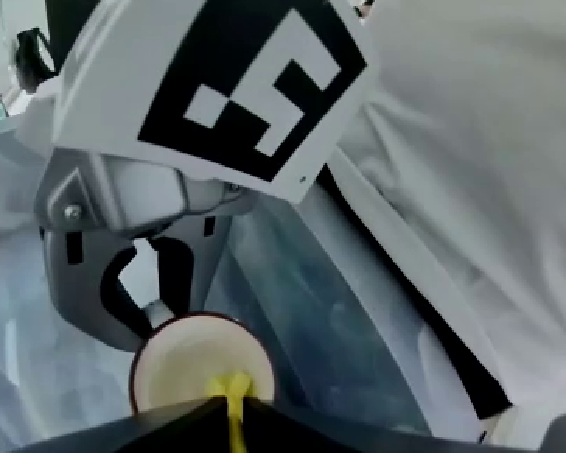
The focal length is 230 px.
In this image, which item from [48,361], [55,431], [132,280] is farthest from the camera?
[132,280]

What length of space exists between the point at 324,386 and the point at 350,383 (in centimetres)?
3.5

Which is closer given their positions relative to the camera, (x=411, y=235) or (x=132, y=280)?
(x=411, y=235)

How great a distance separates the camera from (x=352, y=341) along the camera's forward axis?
0.138 meters

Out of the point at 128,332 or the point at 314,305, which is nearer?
the point at 128,332

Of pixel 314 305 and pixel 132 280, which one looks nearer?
pixel 314 305

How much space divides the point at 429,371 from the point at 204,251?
153 millimetres

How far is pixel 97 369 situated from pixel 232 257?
18.3 cm

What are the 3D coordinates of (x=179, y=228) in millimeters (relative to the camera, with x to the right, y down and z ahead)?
(-54, -1, 117)

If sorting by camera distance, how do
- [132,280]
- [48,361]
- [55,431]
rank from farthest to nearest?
[132,280]
[48,361]
[55,431]

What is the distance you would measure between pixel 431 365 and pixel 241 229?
19.4cm

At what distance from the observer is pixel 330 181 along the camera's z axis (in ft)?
0.681

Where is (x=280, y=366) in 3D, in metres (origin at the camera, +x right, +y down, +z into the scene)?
(0.002, 0.133, 0.201)

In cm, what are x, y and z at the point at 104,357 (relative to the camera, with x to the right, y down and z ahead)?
(-15.5, 11.0, 14.6)

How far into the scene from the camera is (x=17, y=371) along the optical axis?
0.099m

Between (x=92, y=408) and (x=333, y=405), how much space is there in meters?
0.205

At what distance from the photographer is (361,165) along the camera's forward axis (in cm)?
15.2

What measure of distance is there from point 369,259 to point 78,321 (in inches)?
7.24

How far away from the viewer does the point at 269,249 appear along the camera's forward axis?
0.201 metres

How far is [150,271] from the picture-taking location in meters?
0.221

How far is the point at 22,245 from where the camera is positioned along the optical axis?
0.179m

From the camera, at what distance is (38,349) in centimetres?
12.1

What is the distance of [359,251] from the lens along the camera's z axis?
162 millimetres
